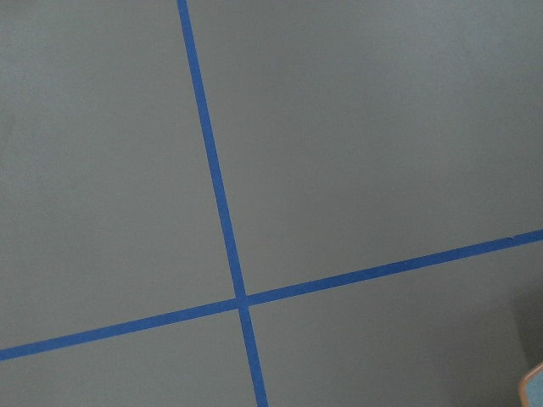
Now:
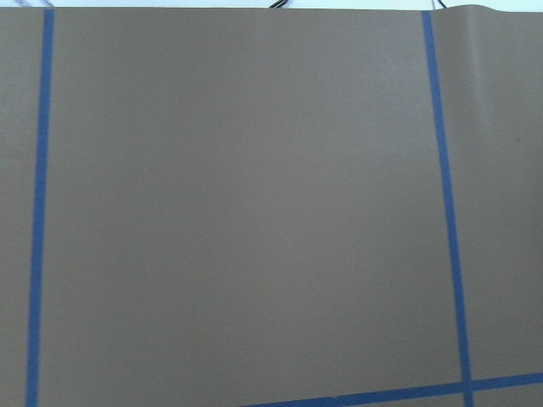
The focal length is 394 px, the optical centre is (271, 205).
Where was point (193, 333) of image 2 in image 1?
[362, 199]
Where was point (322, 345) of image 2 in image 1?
[486, 193]
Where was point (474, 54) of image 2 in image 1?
out of view
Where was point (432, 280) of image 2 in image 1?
out of view
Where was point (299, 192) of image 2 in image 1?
[434, 57]
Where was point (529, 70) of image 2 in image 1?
out of view
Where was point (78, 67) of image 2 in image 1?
out of view
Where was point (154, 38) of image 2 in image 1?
out of view
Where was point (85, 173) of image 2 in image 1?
[235, 73]
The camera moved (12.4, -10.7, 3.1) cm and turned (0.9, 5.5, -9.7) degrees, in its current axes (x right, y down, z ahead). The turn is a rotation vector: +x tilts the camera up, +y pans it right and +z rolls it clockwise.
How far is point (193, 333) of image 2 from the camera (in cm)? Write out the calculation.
Match in image 1: (362, 199)
Lens distortion: small
With the camera's turn undone = (362, 199) rotated by (-0.9, -5.5, 9.7) degrees = (322, 217)
Parallax in x = 322 - 193 = 129 px
Pixels from centre = 322 - 271 = 51 px
Depth = (focal length × move right - pixels from centre × move ahead) / parallax = (394 × 12.4 - 51 × 3.1) / 129 = (4885.6 - 158.1) / 129 = 4727.5 / 129 = 36.6 cm
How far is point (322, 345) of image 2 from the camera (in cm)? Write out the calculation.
Match in image 1: (486, 193)
Lens distortion: small
With the camera's turn undone = (486, 193) rotated by (-0.9, -5.5, 9.7) degrees = (438, 231)
Parallax in x = 438 - 322 = 116 px
Pixels from centre = 438 - 271 = 167 px
Depth = (focal length × move right - pixels from centre × move ahead) / parallax = (394 × 12.4 - 167 × 3.1) / 116 = (4885.6 - 517.7) / 116 = 4367.9 / 116 = 37.7 cm
